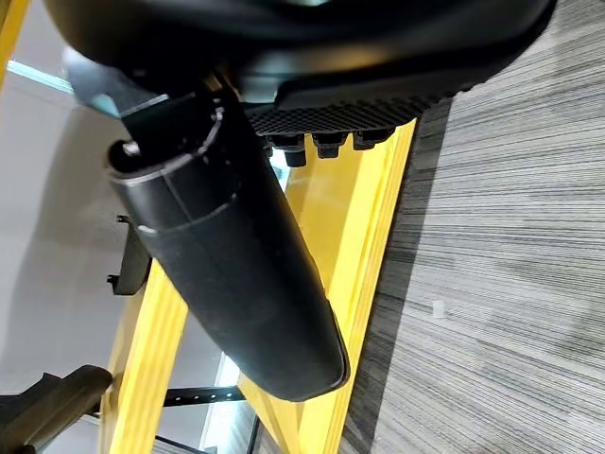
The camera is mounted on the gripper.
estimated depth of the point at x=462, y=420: 56.0 cm
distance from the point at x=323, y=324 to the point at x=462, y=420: 65.6 cm
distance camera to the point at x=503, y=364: 52.9 cm
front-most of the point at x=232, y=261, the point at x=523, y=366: the point at x=232, y=261
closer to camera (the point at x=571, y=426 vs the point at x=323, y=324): the point at x=323, y=324
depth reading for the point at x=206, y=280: 6.9 cm
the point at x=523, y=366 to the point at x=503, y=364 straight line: 3.2 cm
